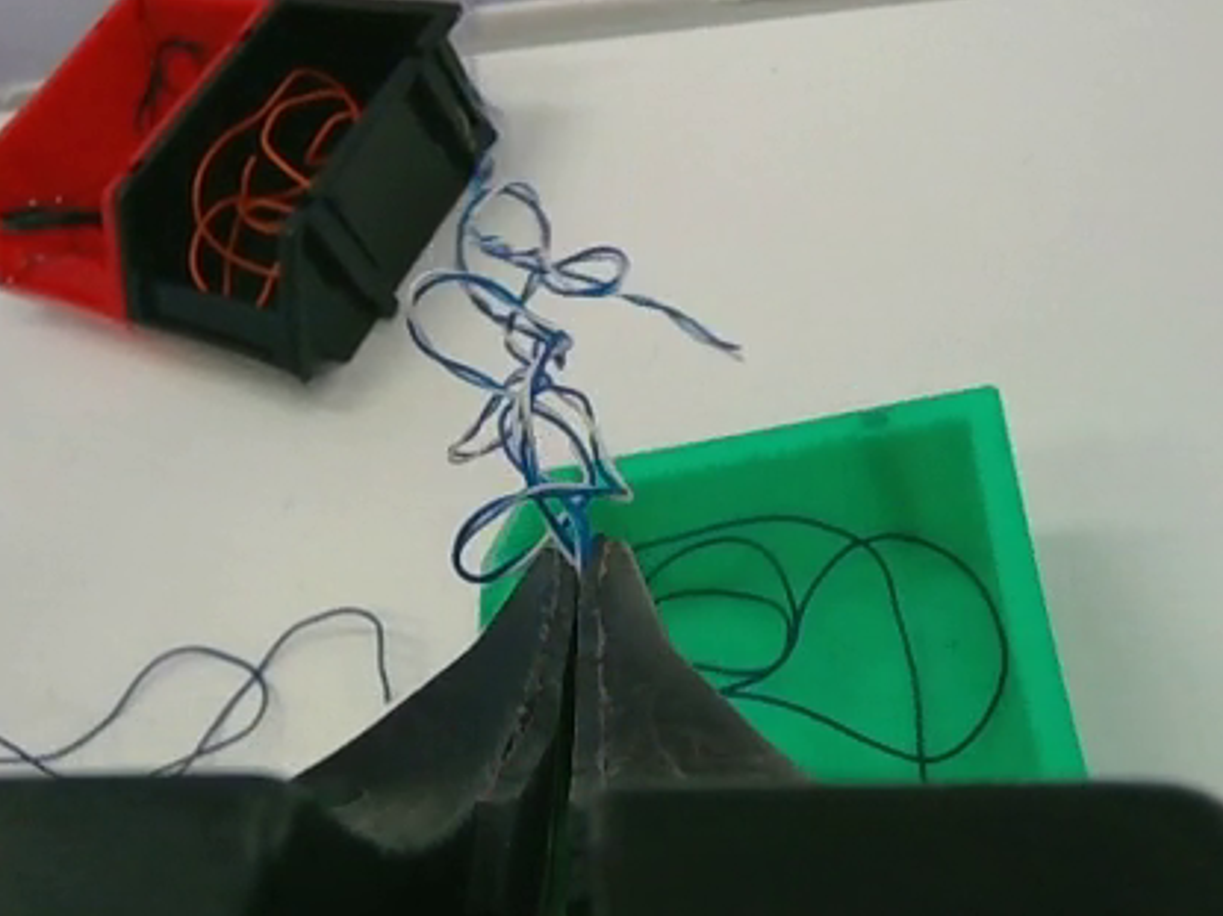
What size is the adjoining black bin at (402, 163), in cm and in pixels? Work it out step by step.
Real size ≈ 17.9 cm
Edges: (204, 337), (401, 1)
Apparent size = √((401 − 204)² + (337 − 1)²) = 389 px
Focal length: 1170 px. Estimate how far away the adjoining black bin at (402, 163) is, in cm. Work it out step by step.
Distance from the camera = focal length × real size / apparent size = 1170 × 17.9 / 389 = 53.8 cm
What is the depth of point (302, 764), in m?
0.425
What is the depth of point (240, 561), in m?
0.489
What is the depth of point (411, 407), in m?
0.505
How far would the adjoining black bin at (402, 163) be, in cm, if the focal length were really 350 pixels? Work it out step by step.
Distance from the camera = focal length × real size / apparent size = 350 × 17.9 / 389 = 16.1 cm
